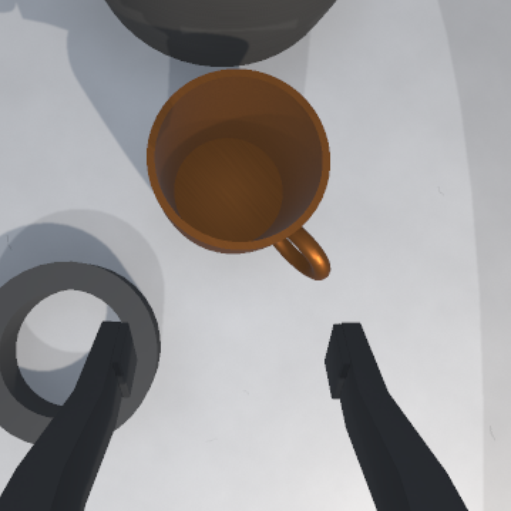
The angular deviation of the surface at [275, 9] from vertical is 7°.
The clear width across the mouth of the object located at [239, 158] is 0.08 m.
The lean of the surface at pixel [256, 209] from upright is 90°.
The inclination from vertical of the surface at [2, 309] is 90°.
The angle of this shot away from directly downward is 9°.
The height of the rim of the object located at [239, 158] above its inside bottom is 0.08 m.
